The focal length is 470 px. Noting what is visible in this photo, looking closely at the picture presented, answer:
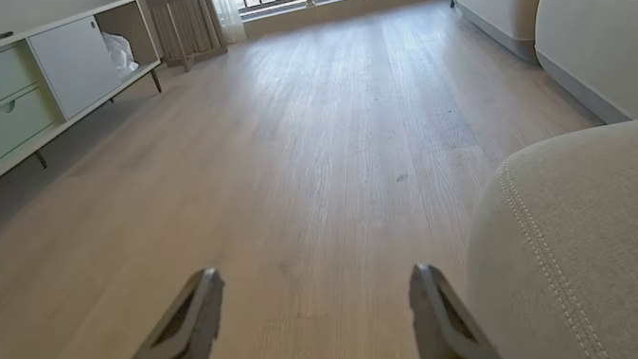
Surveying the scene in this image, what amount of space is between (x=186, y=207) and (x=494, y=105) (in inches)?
36.86

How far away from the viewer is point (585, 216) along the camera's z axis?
0.33m

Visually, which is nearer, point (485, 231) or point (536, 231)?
point (536, 231)

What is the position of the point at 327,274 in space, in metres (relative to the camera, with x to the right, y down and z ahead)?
(0.016, 0.184, 0.893)

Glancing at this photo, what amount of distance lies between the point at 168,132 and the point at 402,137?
1.02 metres

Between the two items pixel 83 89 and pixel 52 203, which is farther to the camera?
pixel 83 89

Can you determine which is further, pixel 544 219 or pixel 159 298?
pixel 159 298

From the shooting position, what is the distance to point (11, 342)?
36.23 inches

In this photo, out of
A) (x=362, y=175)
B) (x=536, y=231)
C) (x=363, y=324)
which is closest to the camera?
(x=536, y=231)

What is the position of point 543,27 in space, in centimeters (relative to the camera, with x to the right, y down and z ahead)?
(64.3, -43.1, 135.8)

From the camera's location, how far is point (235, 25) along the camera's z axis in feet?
10.73

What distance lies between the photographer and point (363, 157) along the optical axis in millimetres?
1293

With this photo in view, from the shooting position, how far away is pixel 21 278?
3.746 feet

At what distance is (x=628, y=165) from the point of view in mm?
357

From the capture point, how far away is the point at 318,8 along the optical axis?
3.26 metres

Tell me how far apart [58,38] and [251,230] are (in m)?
1.25

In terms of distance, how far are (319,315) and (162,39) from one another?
2679mm

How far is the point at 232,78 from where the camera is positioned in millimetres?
2449

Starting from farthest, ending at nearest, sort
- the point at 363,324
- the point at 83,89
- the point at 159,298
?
the point at 83,89 > the point at 159,298 > the point at 363,324

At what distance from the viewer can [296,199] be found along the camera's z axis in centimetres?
117.3

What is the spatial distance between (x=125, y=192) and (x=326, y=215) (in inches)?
29.31

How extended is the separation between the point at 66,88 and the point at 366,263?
145.4 cm

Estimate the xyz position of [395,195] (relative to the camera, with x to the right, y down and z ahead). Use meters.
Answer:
(0.178, 0.039, 1.087)
